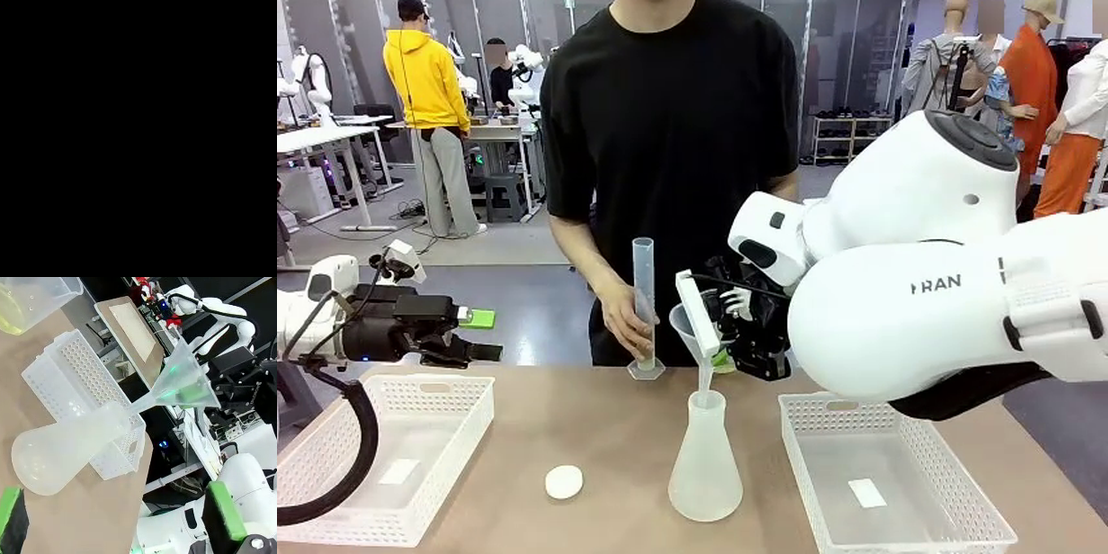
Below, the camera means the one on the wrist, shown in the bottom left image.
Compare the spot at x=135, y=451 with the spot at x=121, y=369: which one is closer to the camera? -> spot at x=135, y=451
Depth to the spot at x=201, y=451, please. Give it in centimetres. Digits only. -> 206.5
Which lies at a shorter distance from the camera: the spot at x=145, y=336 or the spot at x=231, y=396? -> spot at x=231, y=396
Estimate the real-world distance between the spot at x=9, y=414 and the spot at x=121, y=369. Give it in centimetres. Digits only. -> 231.4
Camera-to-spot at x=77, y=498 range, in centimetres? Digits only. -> 52.9
